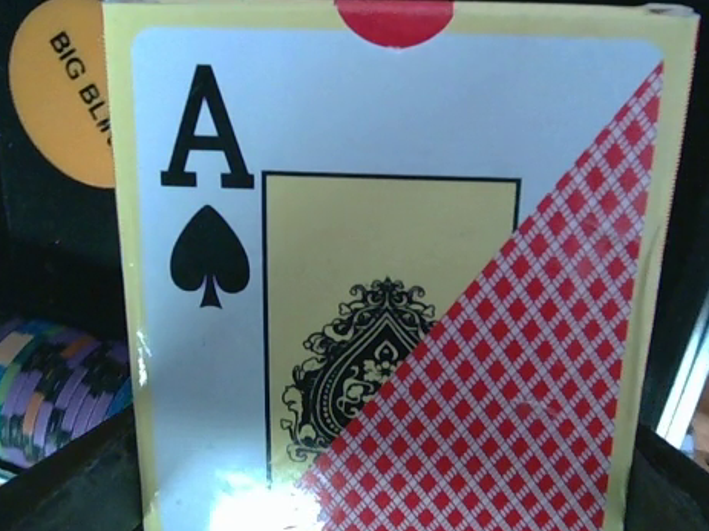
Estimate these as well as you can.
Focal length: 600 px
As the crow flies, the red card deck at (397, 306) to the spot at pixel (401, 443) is 1.8 cm.
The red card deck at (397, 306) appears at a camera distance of 7.0 cm.
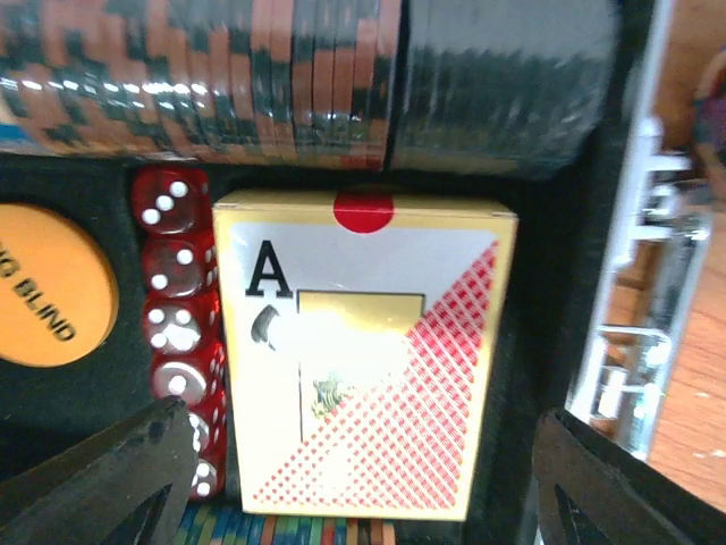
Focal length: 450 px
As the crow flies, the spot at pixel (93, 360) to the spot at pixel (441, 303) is 10.8 cm.
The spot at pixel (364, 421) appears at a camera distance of 11.4 cm.
